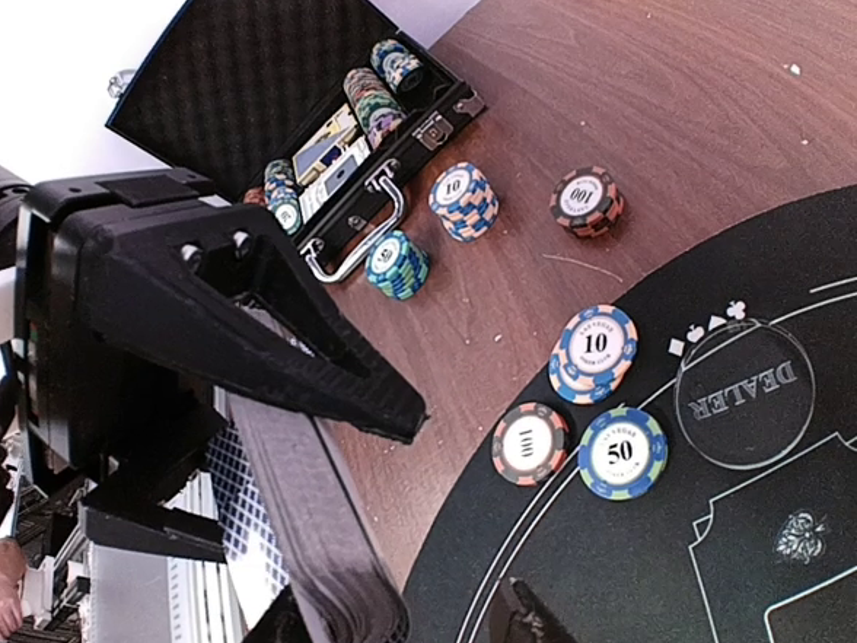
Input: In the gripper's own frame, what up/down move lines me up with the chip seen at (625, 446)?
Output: Shift 0.030m down.
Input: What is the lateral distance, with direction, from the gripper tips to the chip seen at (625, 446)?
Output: Maybe 0.094m right.
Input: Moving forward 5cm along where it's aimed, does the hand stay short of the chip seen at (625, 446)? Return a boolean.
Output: true
